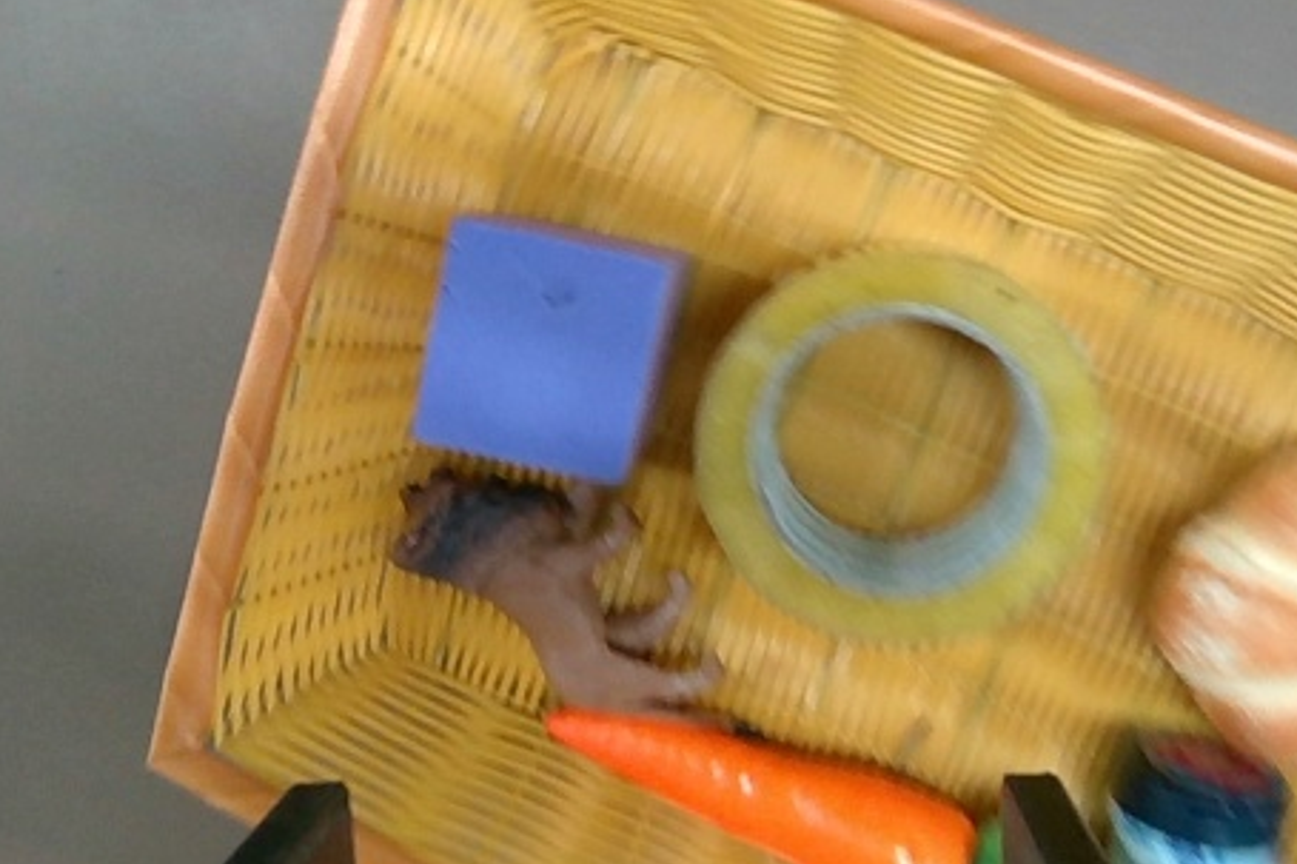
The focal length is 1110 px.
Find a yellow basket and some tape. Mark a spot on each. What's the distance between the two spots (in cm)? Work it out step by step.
Yellow basket: pixel (580, 47), depth ≈ 33.0 cm
Tape: pixel (953, 580), depth ≈ 31.2 cm
Difference in the image plane ≈ 19.1 cm
Depth difference = 33.0 − 31.2 = 1.8 cm
Total distance = √(difference in the image plane² + depth difference²) = √(19.1² + 1.8²) = 19.2 cm
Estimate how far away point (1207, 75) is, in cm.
32.6
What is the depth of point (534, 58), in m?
0.327
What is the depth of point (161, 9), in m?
0.356
